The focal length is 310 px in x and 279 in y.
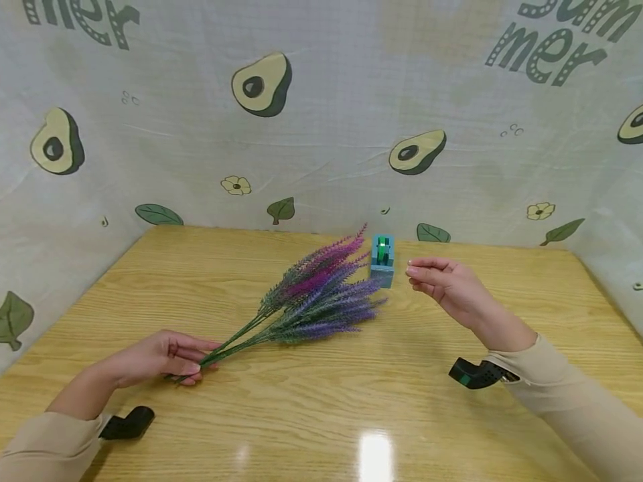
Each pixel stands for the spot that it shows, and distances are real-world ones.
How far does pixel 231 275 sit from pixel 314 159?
29.7 cm

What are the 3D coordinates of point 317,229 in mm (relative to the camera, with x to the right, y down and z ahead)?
(-7, -29, 726)

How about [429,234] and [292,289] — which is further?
[429,234]

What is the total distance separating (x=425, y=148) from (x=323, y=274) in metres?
0.30

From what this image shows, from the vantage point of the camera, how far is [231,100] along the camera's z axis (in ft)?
1.65

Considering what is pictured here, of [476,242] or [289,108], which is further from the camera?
[476,242]

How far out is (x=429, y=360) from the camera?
0.46 m

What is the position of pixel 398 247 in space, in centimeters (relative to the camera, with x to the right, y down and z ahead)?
(17.8, 1.8, 68.9)

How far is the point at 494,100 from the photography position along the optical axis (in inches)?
17.29

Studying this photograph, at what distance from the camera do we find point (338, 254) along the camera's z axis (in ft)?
1.54

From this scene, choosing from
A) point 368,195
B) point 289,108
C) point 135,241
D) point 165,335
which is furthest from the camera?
point 135,241

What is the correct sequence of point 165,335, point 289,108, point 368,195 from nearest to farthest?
point 165,335, point 289,108, point 368,195

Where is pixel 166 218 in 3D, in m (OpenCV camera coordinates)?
(-0.355, -0.059, 0.767)

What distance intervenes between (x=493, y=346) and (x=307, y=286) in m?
0.26

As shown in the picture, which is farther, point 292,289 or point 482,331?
point 292,289

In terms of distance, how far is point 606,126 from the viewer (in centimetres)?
43.8

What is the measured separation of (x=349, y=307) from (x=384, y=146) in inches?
12.19

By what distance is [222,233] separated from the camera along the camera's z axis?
0.75 meters

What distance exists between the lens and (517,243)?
0.66m

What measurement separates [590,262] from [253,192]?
738 millimetres

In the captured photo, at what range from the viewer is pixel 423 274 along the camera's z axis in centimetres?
36.1

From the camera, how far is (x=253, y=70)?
463 millimetres

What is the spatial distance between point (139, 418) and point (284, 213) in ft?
1.46
